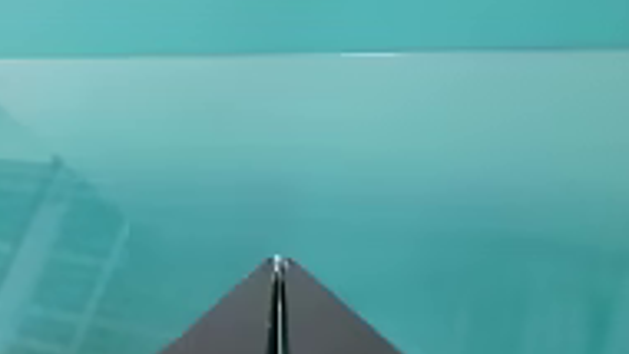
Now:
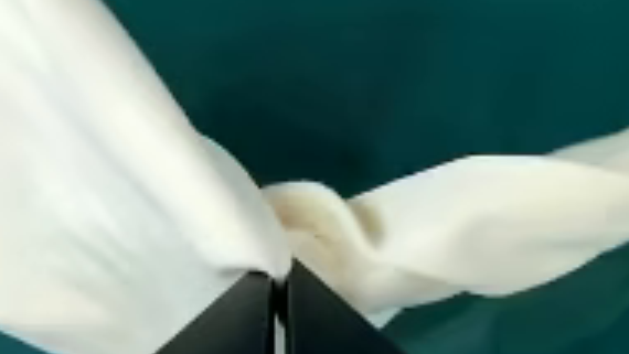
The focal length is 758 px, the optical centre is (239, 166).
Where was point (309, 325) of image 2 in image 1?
on the gripper
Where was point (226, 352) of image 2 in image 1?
on the gripper
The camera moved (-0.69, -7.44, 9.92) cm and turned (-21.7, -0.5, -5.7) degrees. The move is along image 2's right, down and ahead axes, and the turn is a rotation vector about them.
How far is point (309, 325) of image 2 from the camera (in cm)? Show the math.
In image 1: it moves with the camera, so can't triangulate
Depth by eye ≈ 13.3 cm
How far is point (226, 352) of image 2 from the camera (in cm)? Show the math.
In image 1: it moves with the camera, so can't triangulate
Depth by eye ≈ 11.9 cm
